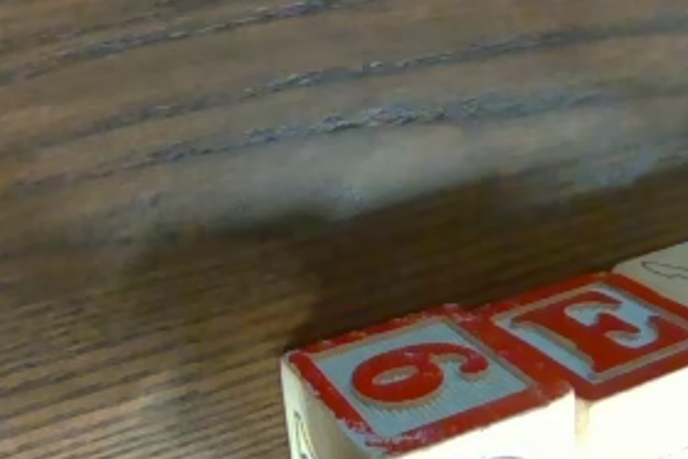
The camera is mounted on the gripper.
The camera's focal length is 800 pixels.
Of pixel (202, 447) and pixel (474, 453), pixel (474, 453) is higher.
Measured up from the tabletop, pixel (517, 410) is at 2.9 cm.
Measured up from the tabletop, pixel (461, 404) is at 2.4 cm.
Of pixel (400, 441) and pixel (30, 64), pixel (30, 64) is lower.
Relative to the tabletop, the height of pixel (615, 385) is 2.9 cm.
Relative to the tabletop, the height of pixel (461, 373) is 1.8 cm.
